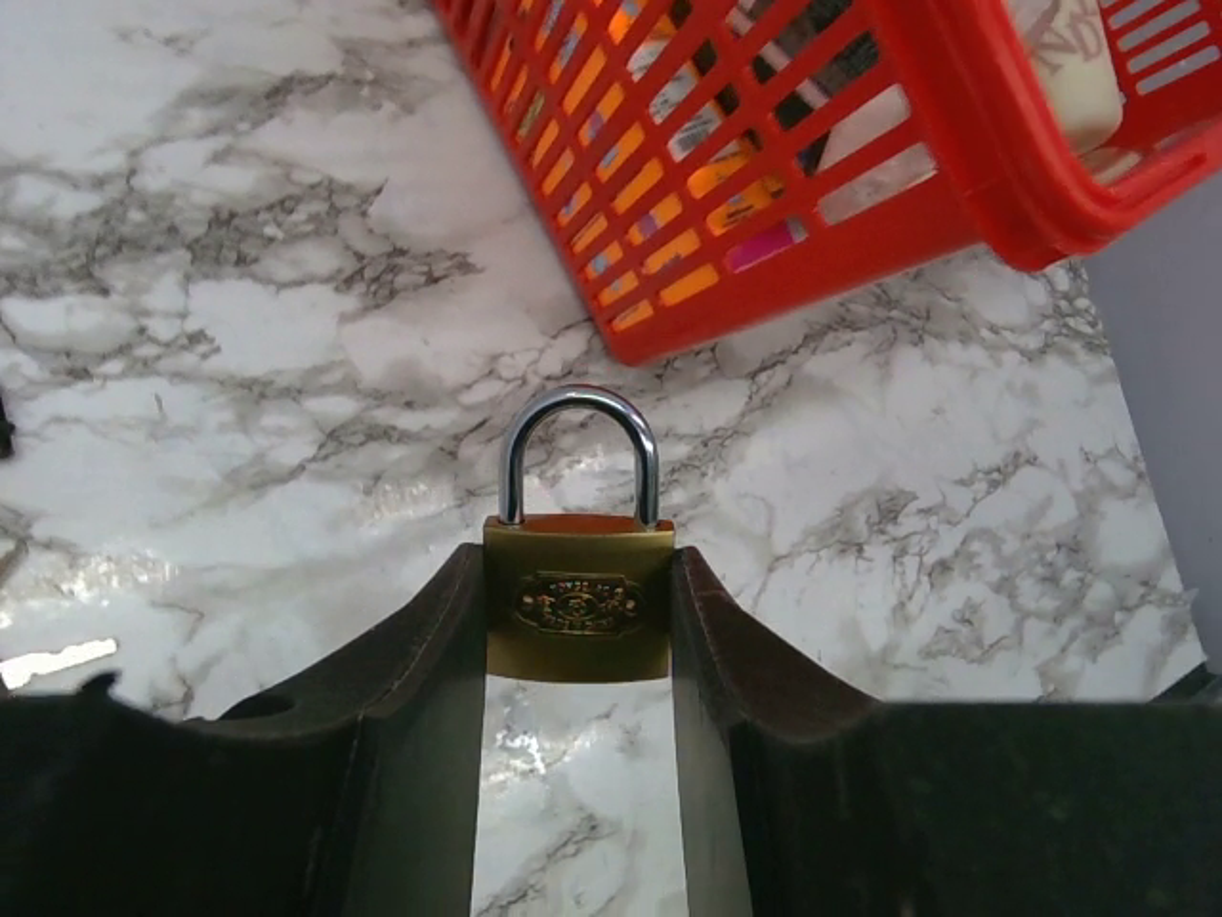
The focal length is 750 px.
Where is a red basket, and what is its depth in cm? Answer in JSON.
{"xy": [697, 234], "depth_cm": 27.8}
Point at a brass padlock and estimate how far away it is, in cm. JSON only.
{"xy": [579, 581], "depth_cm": 14.1}
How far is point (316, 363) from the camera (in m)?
0.312
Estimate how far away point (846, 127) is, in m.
0.221
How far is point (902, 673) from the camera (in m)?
0.447
